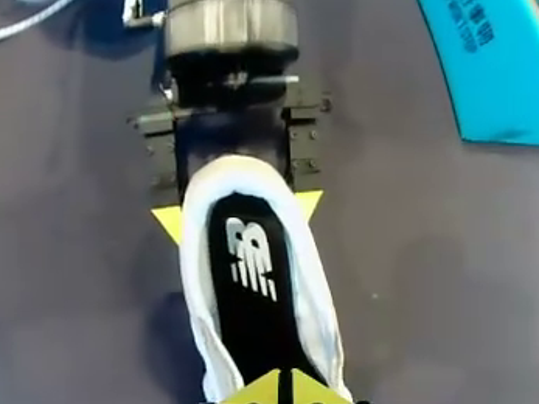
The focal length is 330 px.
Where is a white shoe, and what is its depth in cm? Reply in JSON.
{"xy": [236, 173], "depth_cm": 15.6}
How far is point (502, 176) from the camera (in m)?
0.307
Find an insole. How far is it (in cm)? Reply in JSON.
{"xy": [246, 241], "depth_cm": 22.4}
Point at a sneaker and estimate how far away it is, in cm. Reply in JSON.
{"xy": [257, 292], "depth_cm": 22.8}
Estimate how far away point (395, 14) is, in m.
0.283
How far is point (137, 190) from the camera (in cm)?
25.3
